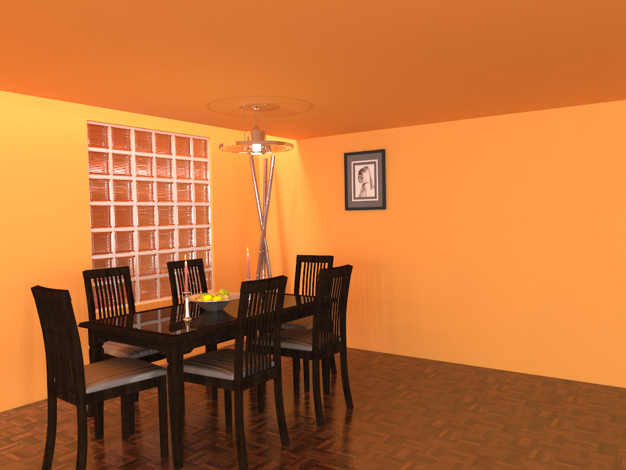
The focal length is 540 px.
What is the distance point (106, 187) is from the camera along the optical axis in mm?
3626

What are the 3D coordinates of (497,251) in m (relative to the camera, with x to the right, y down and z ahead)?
(1.25, 0.11, 3.66)

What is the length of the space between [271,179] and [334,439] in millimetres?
2326

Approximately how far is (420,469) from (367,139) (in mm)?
2583

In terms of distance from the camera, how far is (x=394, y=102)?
3.13 metres

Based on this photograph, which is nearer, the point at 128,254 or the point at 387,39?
the point at 387,39

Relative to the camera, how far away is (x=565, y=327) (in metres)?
3.43

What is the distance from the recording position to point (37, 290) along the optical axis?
7.31 feet

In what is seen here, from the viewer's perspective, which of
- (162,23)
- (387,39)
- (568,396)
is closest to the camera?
(162,23)

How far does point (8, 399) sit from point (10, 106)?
168 centimetres

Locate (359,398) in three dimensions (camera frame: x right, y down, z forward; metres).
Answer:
(0.27, 0.95, 3.17)

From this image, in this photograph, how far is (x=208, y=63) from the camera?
7.43 feet

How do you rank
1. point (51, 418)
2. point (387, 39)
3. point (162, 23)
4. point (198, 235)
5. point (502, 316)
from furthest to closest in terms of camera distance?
point (198, 235) → point (502, 316) → point (51, 418) → point (387, 39) → point (162, 23)

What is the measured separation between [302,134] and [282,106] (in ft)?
3.79

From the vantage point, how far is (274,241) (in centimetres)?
479

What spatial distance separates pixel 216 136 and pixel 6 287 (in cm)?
198

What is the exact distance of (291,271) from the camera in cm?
469

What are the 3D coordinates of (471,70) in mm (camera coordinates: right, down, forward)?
(717, -745, 2460)

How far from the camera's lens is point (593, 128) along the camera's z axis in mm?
3294

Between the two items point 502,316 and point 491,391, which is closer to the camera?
point 491,391

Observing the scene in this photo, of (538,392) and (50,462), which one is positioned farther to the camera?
(538,392)

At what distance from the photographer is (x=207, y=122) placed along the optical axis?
12.0 ft

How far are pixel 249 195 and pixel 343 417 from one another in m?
2.40
